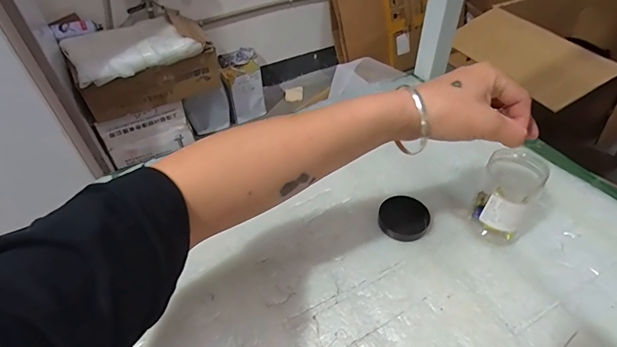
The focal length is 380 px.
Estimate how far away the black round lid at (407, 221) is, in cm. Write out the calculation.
Endpoints: (377, 219), (430, 219)
Real size ~ 6.3 cm
Size in pixels = 430 - 377 = 53 px
Depth = focal length * real size / size in pixels = 380 * 6.3 / 53 = 45.2 cm
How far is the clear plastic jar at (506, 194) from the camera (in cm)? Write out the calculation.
Endpoints: (526, 147), (482, 235)
Real size ~ 10.8 cm
Size in pixels = sqrt((526 - 482)**2 + (235 - 147)**2) = 98 px
Depth = focal length * real size / size in pixels = 380 * 10.8 / 98 = 41.9 cm
